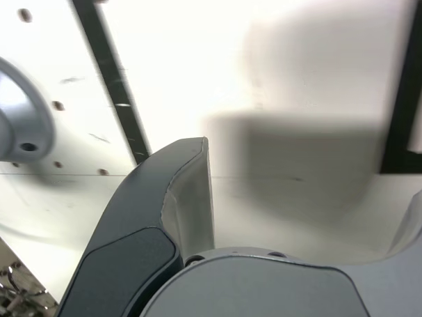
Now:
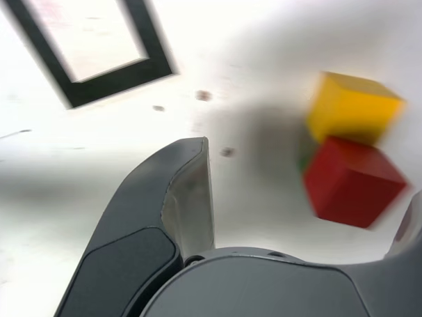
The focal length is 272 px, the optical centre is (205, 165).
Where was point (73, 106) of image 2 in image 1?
[383, 173]
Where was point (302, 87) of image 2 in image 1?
out of view
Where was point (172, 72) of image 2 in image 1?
out of view
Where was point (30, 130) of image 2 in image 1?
[303, 181]
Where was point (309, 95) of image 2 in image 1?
out of view
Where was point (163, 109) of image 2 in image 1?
out of view
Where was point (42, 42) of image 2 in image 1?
[412, 104]
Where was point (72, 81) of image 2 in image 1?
[409, 151]
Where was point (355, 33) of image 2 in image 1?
out of view
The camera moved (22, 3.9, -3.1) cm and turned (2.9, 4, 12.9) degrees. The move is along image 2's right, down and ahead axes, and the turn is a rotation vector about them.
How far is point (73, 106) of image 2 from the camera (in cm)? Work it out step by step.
In image 1: (383, 173)
Lens distortion: small
Corrected for the turn = (383, 173) rotated by (-2.9, -4, -12.9) degrees = (356, 150)
Shift in x = 356 − 73 = 283 px
Pixels from centre = 356 − 205 = 151 px
Depth = (focal length × move right − pixels from centre × move ahead) ÷ shift = (272 × 22 − 151 × (-3.1)) ÷ 283 = (5984 − (-468.1)) ÷ 283 = 6452.1 ÷ 283 = 22.8 cm
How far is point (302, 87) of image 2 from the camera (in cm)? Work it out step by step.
In image 1: out of view, so can't triangulate
Estimated depth ≈ 20.5 cm
